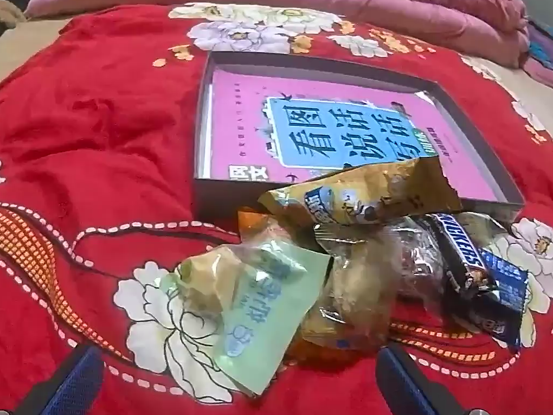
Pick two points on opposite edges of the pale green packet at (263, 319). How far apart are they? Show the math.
Physical size ≈ 7.9 cm
Edge pixels: (242, 387), (288, 242)
Size in pixels = sqrt((288 - 242)^2 + (387 - 242)^2) = 152 px
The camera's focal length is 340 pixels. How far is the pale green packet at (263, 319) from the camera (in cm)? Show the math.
Depth = focal length * physical size / size in pixels = 340 * 7.9 / 152 = 17.7 cm
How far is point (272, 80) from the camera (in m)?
0.358
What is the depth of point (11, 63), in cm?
43.8
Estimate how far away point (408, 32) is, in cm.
60.3
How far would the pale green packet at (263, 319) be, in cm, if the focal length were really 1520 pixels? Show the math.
Depth = focal length * physical size / size in pixels = 1520 * 7.9 / 152 = 79.0 cm
